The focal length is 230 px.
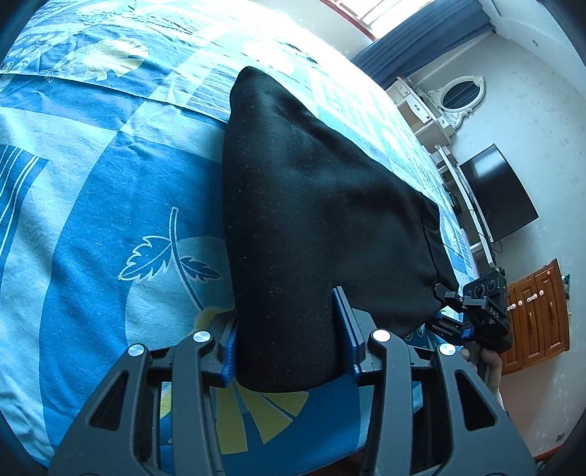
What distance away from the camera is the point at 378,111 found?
2.267ft

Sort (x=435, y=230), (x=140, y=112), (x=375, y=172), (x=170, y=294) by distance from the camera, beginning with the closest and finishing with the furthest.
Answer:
(x=170, y=294)
(x=140, y=112)
(x=375, y=172)
(x=435, y=230)

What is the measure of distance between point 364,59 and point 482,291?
3.077 meters

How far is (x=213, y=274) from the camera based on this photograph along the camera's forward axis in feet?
0.419

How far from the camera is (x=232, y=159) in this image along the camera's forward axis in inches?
4.81

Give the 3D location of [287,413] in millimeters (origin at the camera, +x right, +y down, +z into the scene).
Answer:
(-3, 110, 111)

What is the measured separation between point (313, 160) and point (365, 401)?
0.204 metres

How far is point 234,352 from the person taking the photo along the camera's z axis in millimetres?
81

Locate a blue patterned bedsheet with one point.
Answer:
[90, 227]

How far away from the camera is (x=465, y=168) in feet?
5.353

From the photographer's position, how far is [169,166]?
0.444 ft

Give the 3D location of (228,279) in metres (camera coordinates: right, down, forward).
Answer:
(-0.039, 0.025, 0.132)

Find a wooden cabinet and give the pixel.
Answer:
[536,312]

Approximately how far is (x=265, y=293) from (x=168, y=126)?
0.155 meters

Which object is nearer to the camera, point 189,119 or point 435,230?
point 189,119

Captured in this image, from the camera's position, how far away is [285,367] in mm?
85

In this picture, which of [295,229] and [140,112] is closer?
[295,229]

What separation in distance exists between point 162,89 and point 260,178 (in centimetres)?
16.3

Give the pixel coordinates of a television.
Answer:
[499, 194]

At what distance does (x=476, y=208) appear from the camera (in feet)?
4.733
